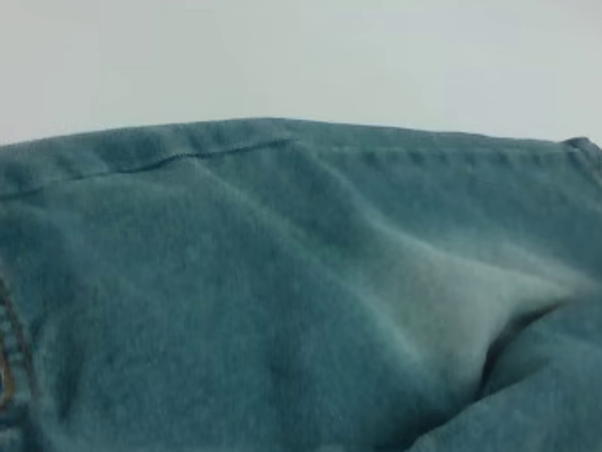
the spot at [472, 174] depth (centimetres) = 51.3
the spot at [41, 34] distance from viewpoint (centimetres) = 41.4
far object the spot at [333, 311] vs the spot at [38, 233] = spot at [333, 311]
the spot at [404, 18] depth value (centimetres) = 60.5
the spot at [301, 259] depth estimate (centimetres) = 38.3
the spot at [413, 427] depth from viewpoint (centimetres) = 35.5
